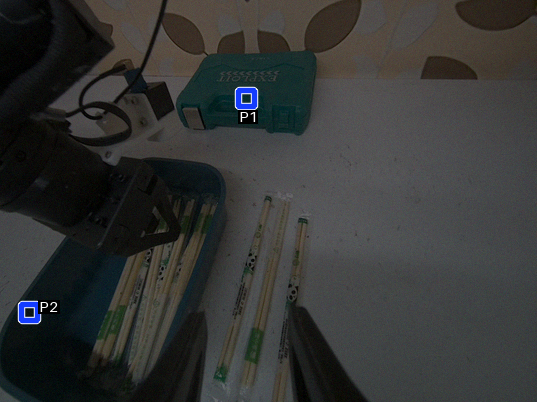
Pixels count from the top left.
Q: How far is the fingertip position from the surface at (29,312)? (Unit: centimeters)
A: About 25.9 cm.
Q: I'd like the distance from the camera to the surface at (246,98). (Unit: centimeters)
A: Its depth is about 41.0 cm.
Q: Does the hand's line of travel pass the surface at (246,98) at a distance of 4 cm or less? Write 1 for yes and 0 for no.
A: 0
